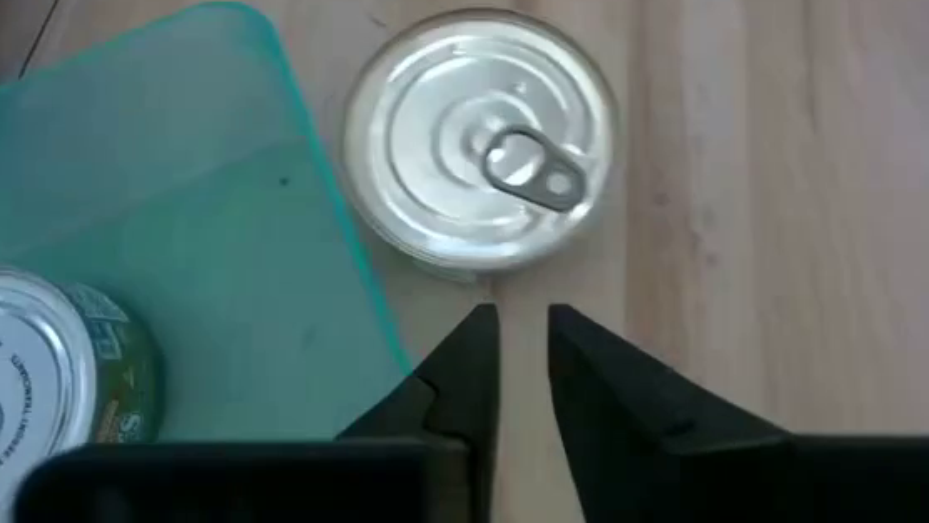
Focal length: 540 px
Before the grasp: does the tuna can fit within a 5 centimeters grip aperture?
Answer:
no
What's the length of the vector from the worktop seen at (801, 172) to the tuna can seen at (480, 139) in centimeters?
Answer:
12.8
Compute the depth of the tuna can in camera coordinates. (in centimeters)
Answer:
17.1
